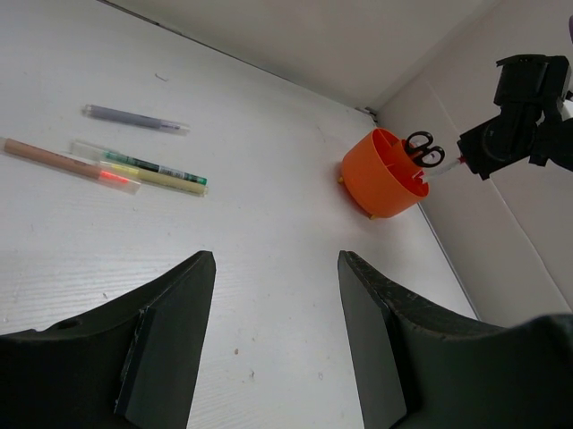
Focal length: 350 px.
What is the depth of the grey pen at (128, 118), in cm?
39.6
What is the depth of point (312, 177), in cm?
58.7
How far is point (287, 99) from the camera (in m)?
0.675
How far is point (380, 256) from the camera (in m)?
0.596
